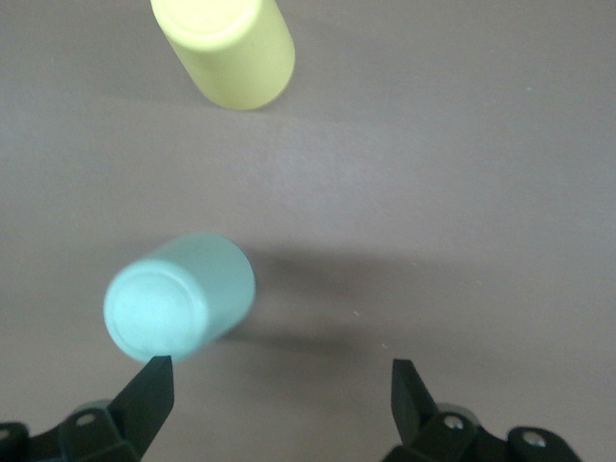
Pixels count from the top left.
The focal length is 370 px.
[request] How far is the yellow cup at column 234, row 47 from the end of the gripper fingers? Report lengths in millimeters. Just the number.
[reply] 159
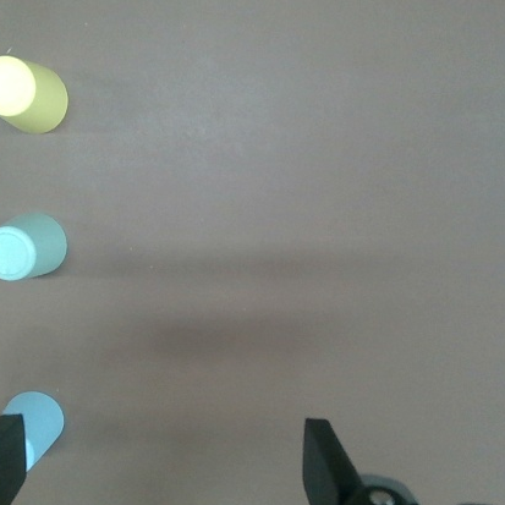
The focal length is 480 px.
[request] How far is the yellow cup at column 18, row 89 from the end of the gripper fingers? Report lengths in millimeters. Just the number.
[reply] 399
